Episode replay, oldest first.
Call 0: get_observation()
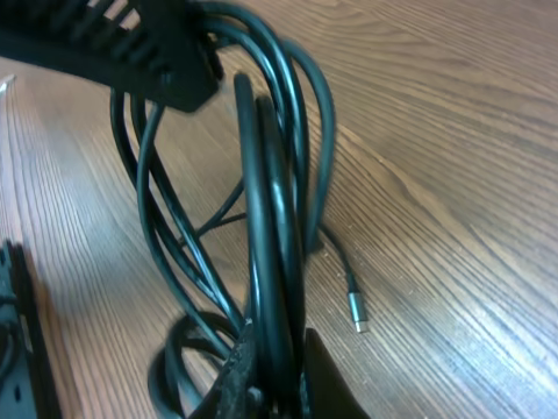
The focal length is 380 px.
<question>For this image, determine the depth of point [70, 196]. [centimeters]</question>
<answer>The camera is 49.0 cm from point [70, 196].</answer>
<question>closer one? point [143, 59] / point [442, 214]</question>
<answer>Pretty sure it's point [143, 59].</answer>
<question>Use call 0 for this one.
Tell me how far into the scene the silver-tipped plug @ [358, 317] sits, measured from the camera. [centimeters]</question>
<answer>Roughly 27.5 cm from the viewpoint.</answer>
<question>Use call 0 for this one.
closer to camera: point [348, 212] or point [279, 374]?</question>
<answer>Point [279, 374], it seems.</answer>
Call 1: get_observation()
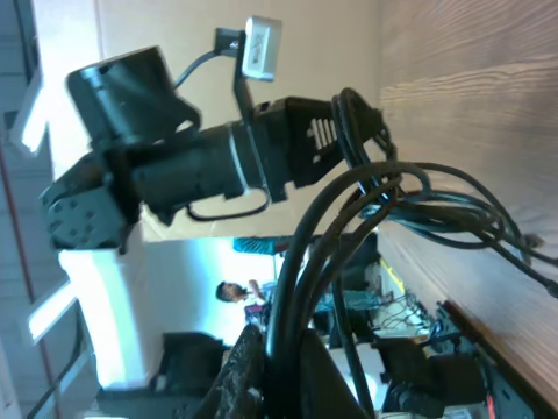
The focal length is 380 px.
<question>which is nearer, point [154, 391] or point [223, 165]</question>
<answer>Point [223, 165] sits closer.</answer>
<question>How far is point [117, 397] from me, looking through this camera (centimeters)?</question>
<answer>That's 40.7 cm.</answer>
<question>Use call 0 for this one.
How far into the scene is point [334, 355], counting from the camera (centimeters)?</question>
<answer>Maybe 27.2 cm.</answer>
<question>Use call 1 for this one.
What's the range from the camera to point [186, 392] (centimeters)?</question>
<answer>Maybe 41.2 cm.</answer>
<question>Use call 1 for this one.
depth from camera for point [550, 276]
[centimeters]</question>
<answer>Roughly 38.5 cm from the viewpoint.</answer>
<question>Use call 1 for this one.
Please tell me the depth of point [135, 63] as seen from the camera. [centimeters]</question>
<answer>I'd say 26.3 cm.</answer>
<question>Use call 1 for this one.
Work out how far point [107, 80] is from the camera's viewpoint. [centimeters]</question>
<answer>Maybe 26.4 cm.</answer>
